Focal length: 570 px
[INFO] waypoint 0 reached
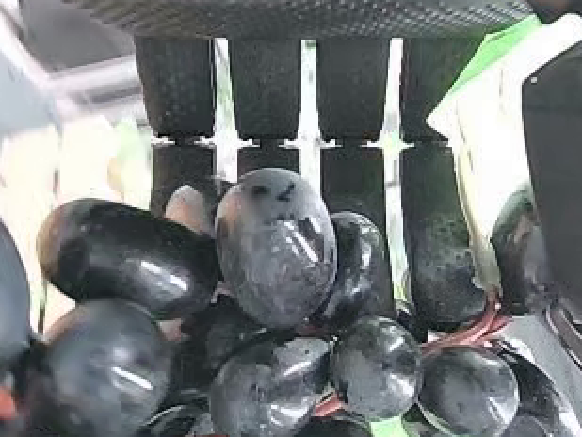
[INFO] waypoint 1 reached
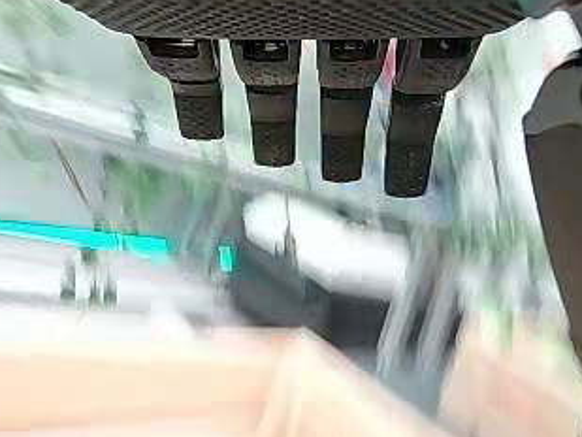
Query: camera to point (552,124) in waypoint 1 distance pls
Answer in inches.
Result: 3.0
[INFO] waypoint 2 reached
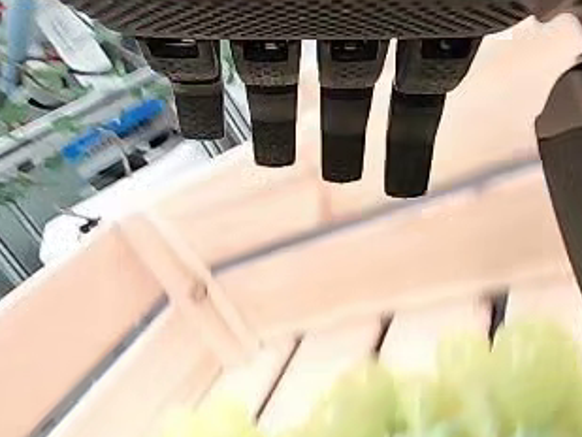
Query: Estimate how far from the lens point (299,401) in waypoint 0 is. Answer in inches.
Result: 3.3
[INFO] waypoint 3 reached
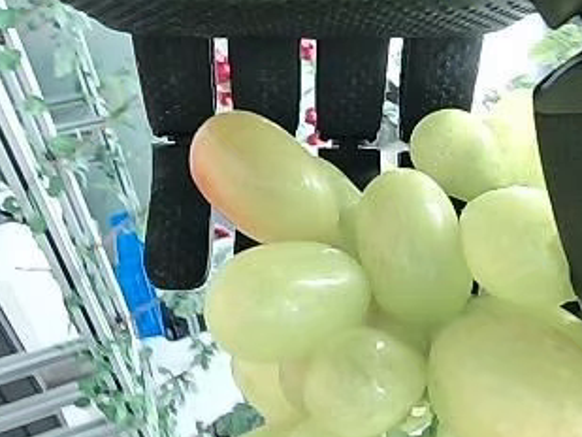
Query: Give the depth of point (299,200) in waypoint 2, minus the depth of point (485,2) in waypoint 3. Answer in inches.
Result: 9.9
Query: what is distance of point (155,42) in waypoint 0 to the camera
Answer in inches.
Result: 4.2
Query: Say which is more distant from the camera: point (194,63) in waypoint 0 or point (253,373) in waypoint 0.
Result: point (194,63) in waypoint 0
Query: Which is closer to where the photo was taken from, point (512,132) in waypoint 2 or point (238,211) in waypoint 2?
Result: point (512,132) in waypoint 2
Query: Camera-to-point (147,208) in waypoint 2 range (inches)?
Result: 14.8
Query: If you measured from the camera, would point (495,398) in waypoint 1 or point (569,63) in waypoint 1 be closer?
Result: point (569,63) in waypoint 1
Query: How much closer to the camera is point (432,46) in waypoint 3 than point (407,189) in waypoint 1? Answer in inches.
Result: 2.4
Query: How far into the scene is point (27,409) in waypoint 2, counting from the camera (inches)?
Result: 12.6
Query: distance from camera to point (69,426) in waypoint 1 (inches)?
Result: 15.6
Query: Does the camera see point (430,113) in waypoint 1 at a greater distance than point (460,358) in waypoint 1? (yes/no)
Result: no
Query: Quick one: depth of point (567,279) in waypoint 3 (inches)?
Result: 3.4
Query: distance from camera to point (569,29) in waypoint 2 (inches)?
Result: 8.8
